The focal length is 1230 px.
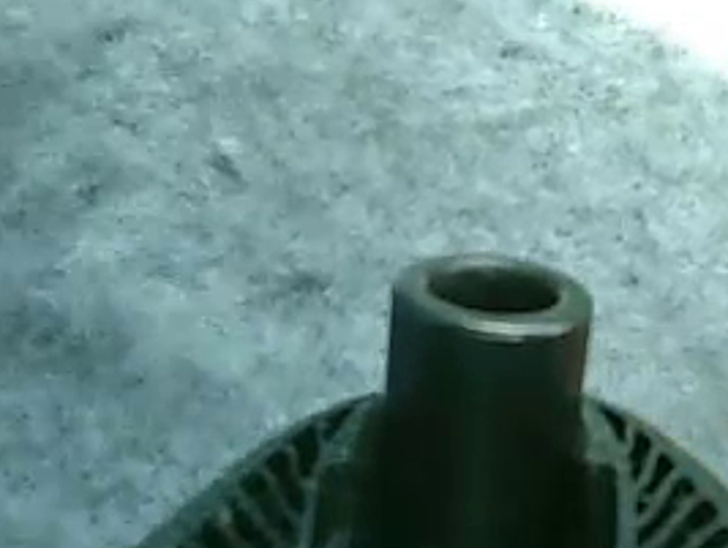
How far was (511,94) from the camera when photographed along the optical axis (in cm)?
23.2

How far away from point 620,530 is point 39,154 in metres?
0.144

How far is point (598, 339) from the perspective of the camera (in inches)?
8.11

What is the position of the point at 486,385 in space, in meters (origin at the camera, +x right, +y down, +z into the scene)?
(0.011, 0.010, 0.108)

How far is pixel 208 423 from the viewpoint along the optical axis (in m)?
0.196

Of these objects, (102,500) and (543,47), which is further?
(543,47)

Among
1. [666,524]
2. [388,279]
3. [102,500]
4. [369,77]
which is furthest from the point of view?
[369,77]

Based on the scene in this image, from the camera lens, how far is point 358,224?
8.48 inches

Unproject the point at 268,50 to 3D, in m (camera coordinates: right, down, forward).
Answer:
(-0.018, -0.042, 0.233)

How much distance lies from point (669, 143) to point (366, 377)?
0.076 m

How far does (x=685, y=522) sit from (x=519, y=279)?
29 millimetres

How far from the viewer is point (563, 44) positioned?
0.783ft

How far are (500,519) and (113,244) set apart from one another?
115 mm

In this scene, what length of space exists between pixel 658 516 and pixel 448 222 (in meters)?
0.116

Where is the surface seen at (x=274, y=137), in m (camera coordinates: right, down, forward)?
(-0.016, -0.024, 0.223)

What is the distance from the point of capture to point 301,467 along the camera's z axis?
116mm

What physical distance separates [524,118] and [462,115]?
0.012 metres

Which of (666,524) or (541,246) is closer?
(666,524)

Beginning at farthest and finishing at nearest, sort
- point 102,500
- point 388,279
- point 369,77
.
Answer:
point 369,77 → point 388,279 → point 102,500

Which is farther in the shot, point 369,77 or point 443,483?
point 369,77

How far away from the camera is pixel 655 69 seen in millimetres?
237

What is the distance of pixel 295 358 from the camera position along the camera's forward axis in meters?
0.202

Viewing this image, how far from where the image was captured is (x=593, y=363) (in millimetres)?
204
